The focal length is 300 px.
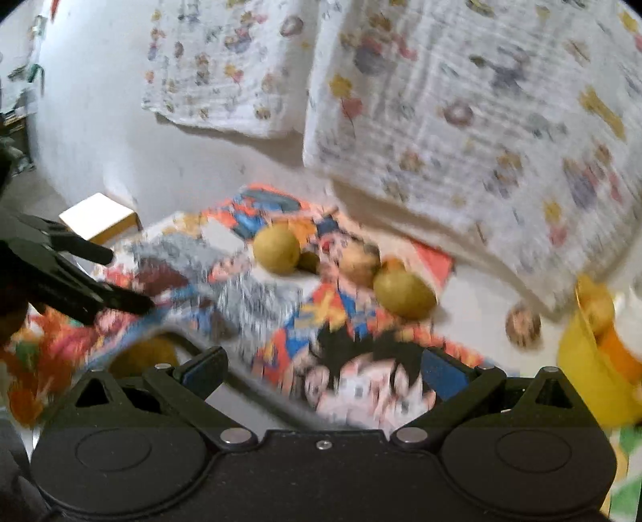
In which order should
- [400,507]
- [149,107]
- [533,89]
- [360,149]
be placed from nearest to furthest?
[400,507], [533,89], [360,149], [149,107]

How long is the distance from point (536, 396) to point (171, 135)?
2.577 ft

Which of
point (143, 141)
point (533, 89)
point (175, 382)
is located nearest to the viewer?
point (175, 382)

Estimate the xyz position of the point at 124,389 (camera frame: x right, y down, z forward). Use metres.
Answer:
(-0.058, 0.033, 0.069)

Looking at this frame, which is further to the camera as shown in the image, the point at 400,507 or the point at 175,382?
the point at 175,382

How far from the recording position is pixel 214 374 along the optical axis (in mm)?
106

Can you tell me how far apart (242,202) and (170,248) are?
0.535 ft

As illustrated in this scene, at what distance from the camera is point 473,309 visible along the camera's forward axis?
1.213 feet

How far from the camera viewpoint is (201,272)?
0.343m

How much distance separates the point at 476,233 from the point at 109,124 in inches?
44.12

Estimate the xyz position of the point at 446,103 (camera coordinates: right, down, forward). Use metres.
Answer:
(0.146, -0.208, 0.296)

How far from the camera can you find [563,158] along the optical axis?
246 millimetres

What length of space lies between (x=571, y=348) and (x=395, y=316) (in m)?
0.227

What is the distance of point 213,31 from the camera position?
390 millimetres

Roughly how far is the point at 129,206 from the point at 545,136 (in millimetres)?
1170

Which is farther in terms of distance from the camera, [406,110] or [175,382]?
[406,110]

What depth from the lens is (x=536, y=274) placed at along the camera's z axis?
12.90 inches

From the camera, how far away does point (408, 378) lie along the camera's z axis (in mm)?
273

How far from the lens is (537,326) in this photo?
0.299 m

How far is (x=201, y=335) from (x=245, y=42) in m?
0.472

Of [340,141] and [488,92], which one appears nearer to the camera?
[488,92]

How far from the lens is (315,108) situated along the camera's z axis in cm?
33.8

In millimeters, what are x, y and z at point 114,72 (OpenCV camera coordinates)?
(-662, -644, 600)
